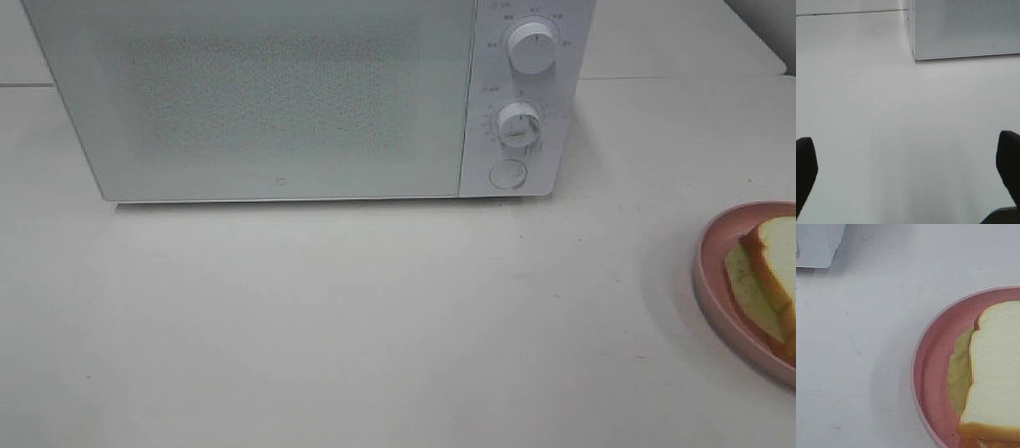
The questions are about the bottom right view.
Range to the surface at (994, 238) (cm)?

roughly 58.6 centimetres

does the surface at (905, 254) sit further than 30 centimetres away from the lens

yes

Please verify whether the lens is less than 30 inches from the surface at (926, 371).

yes

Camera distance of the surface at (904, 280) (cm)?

roughly 54.0 centimetres

